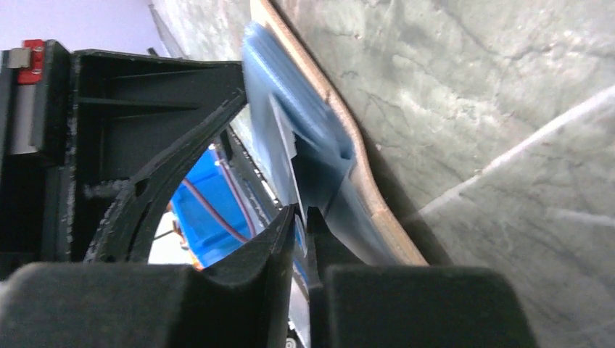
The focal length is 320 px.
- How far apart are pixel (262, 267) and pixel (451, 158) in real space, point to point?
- 52mm
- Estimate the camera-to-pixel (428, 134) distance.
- 77mm
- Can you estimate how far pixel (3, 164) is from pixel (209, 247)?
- 508mm
